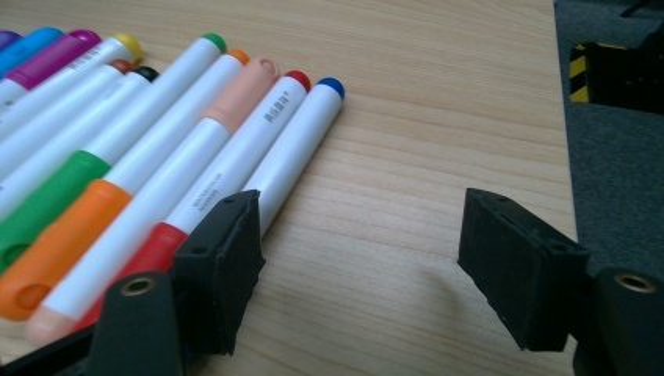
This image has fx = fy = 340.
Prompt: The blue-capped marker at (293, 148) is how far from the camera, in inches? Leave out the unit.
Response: 5.0

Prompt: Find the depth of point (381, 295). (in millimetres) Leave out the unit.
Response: 111

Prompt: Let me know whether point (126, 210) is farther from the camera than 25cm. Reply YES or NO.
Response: NO

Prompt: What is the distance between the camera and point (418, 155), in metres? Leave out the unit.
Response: 0.142

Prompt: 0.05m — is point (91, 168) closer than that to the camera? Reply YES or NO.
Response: NO

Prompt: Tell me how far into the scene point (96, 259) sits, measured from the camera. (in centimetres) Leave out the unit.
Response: 9.9

